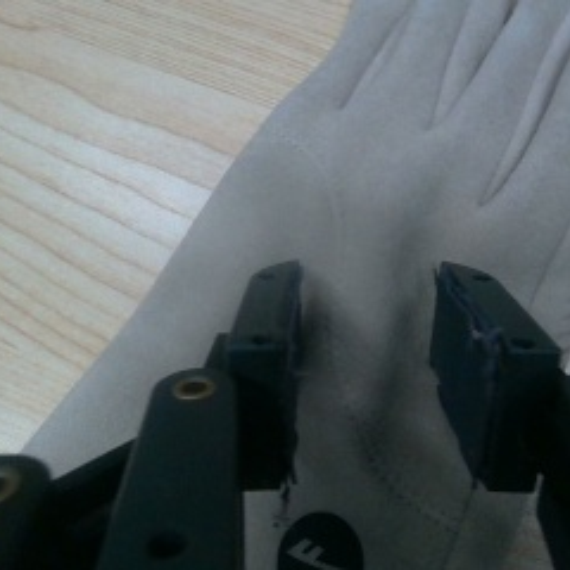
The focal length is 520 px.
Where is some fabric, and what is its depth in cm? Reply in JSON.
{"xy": [442, 153], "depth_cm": 10.9}
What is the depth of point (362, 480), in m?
0.087
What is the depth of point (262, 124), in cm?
14.1
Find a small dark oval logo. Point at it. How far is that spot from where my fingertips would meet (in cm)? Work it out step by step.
Where the fingertips would meet: pixel (358, 314), depth ≈ 11.2 cm
Small dark oval logo: pixel (319, 545), depth ≈ 8.3 cm
Forward = object depth - fingertip depth = 8.3 - 11.2 = -2.9 cm
Right of the fingertips ≈ -0.8 cm
Down from the fingertips ≈ 3.5 cm
Distance = sqrt(forward^2 + right^2 + down^2) = sqrt((-2.9)^2 + (-0.8)^2 + 3.5^2) = 4.6 cm
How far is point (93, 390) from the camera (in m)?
0.105
